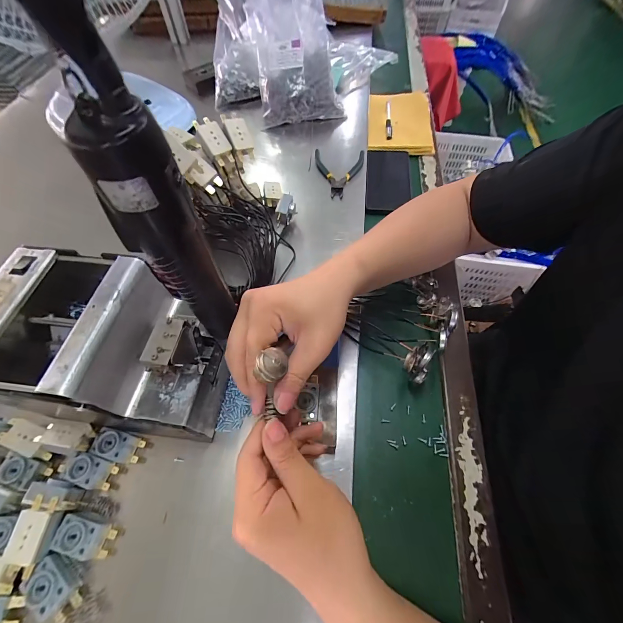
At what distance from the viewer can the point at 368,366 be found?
1.218ft

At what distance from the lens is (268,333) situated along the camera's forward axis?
0.227m

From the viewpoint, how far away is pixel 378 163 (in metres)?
0.590

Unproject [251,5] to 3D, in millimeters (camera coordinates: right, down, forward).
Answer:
(-120, -616, 608)

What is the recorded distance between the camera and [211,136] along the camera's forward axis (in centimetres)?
35.7

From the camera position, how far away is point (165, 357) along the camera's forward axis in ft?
0.840

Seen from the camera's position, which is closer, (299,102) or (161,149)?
(161,149)

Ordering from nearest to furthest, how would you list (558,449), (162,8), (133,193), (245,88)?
(133,193) < (558,449) < (245,88) < (162,8)

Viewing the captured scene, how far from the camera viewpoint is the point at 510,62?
2.049 m

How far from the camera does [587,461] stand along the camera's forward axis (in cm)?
25.5

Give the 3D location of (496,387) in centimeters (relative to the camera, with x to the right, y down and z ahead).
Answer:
(24.0, 9.9, 39.1)

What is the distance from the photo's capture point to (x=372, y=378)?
367 millimetres

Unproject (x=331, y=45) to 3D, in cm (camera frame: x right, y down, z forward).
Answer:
(5.3, -69.6, 78.8)

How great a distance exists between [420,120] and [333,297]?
0.610 m

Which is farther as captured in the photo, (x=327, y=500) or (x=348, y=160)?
(x=348, y=160)

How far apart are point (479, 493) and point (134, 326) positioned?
1.211ft

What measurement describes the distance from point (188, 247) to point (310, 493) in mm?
179

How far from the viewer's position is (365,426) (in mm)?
339

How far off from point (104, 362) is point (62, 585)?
0.193 m

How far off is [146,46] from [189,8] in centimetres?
16.1

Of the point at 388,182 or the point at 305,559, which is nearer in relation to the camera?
the point at 305,559

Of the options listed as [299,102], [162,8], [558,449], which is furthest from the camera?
[162,8]

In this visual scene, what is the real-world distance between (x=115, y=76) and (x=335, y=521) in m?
0.261
